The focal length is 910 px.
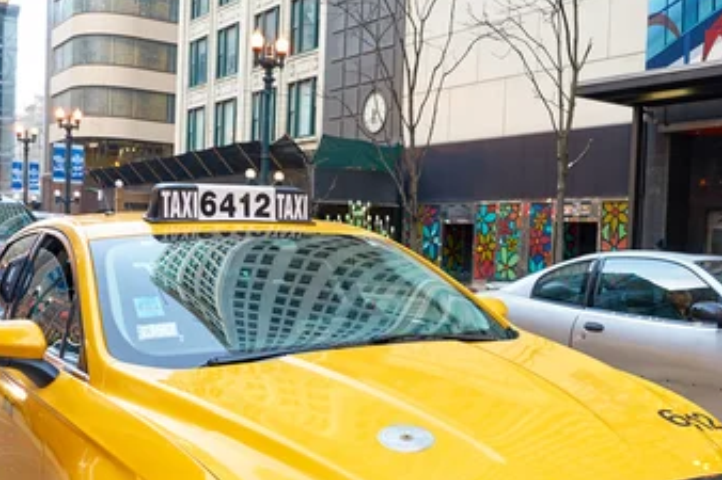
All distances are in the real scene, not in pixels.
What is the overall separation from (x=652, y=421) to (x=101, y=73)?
57547 millimetres

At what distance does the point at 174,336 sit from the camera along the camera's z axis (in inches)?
120

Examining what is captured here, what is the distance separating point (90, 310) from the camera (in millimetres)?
3121

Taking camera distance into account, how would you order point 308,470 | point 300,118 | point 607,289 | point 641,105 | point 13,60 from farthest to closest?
1. point 13,60
2. point 300,118
3. point 641,105
4. point 607,289
5. point 308,470

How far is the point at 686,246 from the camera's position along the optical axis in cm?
1852

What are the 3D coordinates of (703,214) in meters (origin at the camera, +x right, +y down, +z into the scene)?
(7.10, -0.54, 18.38)

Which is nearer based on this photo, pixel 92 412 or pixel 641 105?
pixel 92 412

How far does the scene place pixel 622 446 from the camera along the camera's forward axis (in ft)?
7.73

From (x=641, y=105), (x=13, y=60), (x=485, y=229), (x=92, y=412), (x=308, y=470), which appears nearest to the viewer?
(x=308, y=470)

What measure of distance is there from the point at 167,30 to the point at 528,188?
134 ft

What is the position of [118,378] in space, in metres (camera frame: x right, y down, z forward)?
(-0.72, 0.42, 2.78)

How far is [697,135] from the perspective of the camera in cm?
1806

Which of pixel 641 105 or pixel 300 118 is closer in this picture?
pixel 641 105

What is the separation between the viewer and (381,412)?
2.47 metres

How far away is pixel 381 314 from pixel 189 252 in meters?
0.78

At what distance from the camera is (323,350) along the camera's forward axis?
9.98 ft

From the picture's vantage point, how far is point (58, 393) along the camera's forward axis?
2.96 m

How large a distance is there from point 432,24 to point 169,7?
37009mm

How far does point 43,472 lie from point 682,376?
4413mm

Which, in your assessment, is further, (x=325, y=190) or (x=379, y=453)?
(x=325, y=190)

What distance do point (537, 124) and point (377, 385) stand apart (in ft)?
64.3

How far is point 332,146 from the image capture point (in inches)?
957

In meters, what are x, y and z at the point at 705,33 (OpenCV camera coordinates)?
(6.35, -3.82, 16.52)
